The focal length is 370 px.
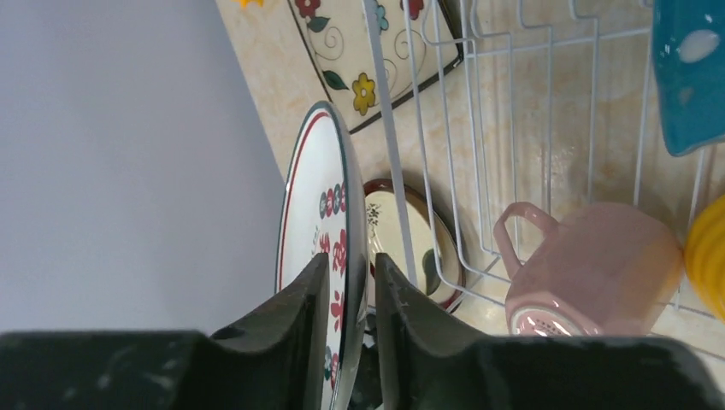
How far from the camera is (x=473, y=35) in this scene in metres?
0.324

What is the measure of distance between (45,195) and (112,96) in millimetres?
196

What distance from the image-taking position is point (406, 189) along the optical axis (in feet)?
1.438

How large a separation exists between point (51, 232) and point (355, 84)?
1.787ft

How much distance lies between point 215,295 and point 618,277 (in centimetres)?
69.2

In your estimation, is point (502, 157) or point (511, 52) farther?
point (502, 157)

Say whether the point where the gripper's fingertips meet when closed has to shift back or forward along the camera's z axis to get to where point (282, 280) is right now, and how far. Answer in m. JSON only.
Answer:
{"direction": "forward", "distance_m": 0.137}

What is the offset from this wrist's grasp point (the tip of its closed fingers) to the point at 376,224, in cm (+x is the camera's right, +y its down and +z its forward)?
(2.4, 0.3, 38.0)

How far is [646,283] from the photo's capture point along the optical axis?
0.705 feet

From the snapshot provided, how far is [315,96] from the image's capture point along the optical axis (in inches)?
21.63

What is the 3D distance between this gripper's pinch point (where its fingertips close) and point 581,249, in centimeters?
16.0

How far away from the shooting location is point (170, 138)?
690 mm

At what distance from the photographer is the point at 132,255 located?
0.650 meters

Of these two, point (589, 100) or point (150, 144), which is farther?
point (150, 144)

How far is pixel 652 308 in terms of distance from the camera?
0.703 ft

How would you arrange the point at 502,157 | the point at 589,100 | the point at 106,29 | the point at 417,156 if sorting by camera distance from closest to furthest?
the point at 589,100 < the point at 502,157 < the point at 417,156 < the point at 106,29

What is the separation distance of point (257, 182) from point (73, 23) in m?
0.402

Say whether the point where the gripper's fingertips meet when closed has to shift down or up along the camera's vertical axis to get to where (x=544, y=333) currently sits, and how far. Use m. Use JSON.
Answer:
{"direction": "down", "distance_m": 0.055}

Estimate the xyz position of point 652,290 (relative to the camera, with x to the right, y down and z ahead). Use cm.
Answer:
(17.1, 4.9, 21.6)

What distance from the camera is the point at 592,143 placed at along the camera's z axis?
0.279m

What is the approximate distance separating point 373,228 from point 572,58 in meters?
0.332

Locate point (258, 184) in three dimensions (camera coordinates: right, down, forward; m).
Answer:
(-0.221, -0.048, 0.783)

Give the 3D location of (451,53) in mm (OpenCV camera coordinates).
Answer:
(79, -137, 326)

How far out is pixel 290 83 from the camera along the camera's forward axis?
1.937ft

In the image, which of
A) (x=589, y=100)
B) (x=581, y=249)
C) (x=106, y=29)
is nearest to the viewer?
(x=581, y=249)

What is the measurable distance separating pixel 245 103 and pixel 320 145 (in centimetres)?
62.1

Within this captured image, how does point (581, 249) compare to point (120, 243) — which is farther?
point (120, 243)
